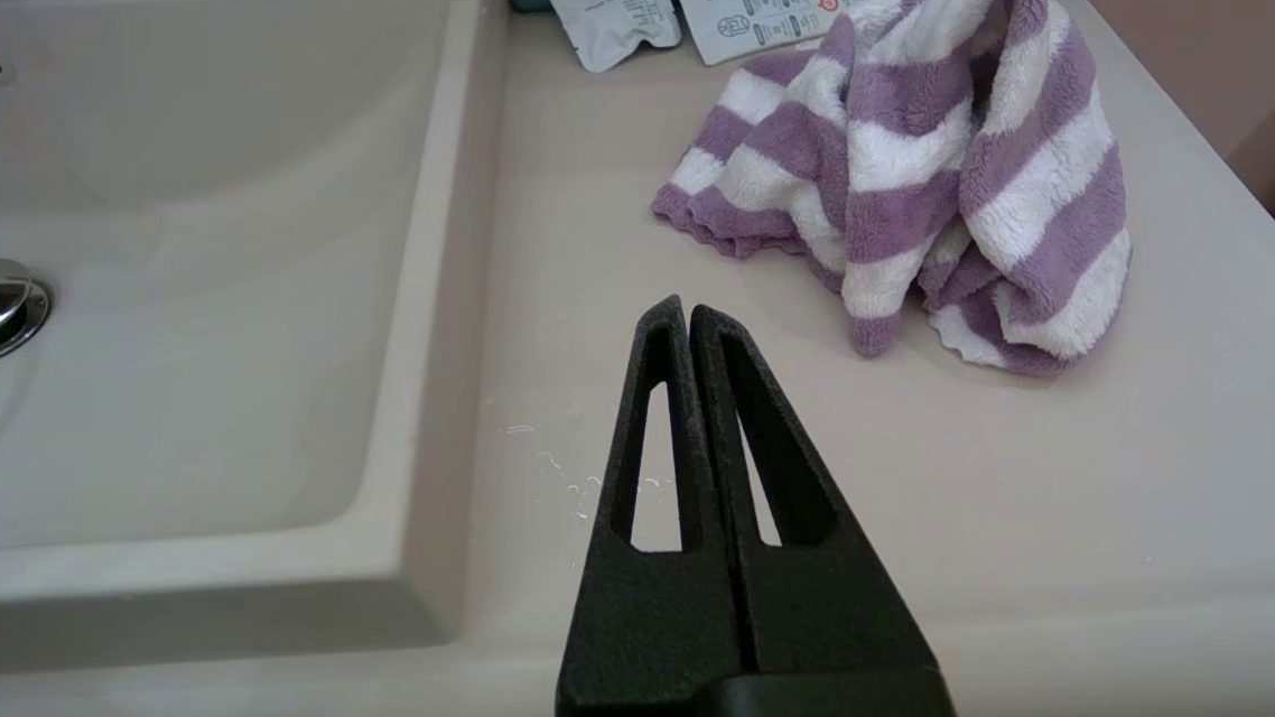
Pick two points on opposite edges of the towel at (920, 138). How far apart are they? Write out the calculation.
Real size ~ 17.2 cm
Opposite edges: (793, 52), (1127, 278)
Size in pixels = sqrt((1127 - 793)**2 + (278 - 52)**2) = 403 px
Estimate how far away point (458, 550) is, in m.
0.25
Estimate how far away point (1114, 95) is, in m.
0.39
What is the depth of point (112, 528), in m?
0.31
